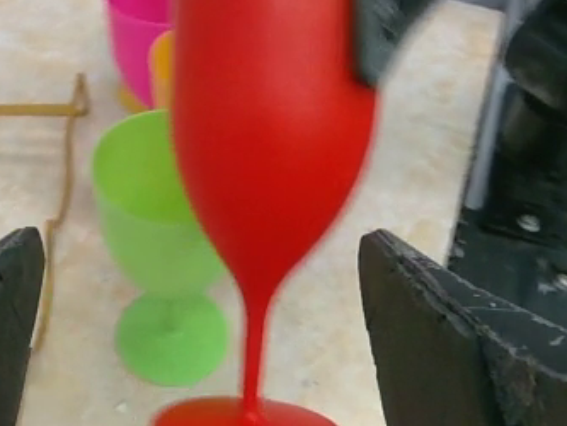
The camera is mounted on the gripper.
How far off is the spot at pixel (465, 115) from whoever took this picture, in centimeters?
64.4 cm
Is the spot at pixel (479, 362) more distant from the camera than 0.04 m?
Yes
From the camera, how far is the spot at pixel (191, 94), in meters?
0.224 m
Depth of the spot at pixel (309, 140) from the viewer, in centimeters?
21.7 cm
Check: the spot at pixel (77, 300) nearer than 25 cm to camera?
No
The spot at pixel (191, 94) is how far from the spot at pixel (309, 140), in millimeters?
44 mm
